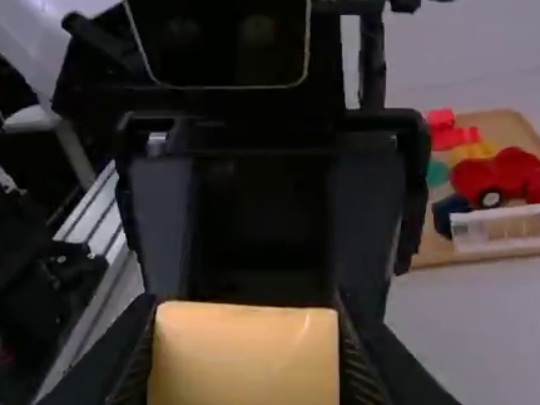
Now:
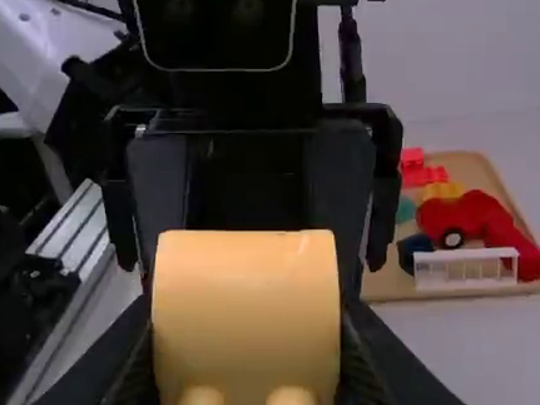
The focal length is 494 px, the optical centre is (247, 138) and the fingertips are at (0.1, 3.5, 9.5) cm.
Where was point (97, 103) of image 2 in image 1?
[100, 58]
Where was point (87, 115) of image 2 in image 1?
[90, 75]
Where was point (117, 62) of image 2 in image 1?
[120, 20]
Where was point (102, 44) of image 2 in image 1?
out of view
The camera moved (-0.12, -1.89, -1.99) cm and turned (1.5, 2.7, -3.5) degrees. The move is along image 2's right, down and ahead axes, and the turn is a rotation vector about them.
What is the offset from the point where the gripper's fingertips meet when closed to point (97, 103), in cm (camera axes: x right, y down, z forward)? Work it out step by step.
In image 1: (100, 58)
Lens distortion: small
Without the rotation = (100, 58) rotated by (-1.5, -2.7, 3.5) degrees = (80, 60)
Parallax in y = 60 - 103 = -43 px
Pixels from centre = 60 - 138 = -78 px
Depth = (focal length · move down - pixels from centre · move ahead) / parallax = (494 · (-1.89) - (-78) · (-1.99)) / (-43) = (-933.66 - 155.22) / (-43) = -1088.88 / (-43) = 25.3 cm
Right of the camera = (x - centre x) · depth / focal length = (97 - 247) · 25.3 / 494 = -7.7 cm
Down from the camera = (y - centre y) · depth / focal length = (103 - 138) · 25.3 / 494 = -1.8 cm
Offset = (right, down, depth) - fingertips = (-7.7, -1.8, 25.3) - (0.1, 3.5, 9.5) = (-7.8, -5.3, 15.8) cm
Would closing now pinch that exact spot? no
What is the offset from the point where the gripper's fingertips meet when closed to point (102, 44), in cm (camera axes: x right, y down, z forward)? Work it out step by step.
In image 1: out of view, so can't triangulate
Estimated depth ≈ 27.8 cm
Right of the camera = (x - centre x) · depth / focal length = (102 - 247) · 27.8 / 494 = -8.2 cm
Down from the camera = (y - centre y) · depth / focal length = (44 - 138) · 27.8 / 494 = -5.3 cm
Offset = (right, down, depth) - fingertips = (-8.2, -5.3, 27.8) - (0.1, 3.5, 9.5) = (-8.3, -8.8, 18.3) cm
Would closing now pinch that exact spot? no
